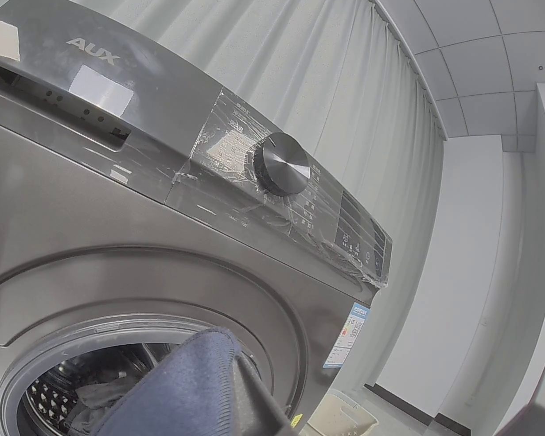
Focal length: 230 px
Tell me which of the point at (385,311) and the point at (217,114) sits nearer to the lens. Answer: point at (217,114)
From the camera, how far is the point at (211,59) in m? Round it. Just the number. Answer: 0.69
So how far away from us is the point at (83,328) in this picture in m? Round it. Just the number. Answer: 0.13
Looking at this photo, what's the depth of the point at (410,126) in m? Round it. Just the number. Answer: 1.74
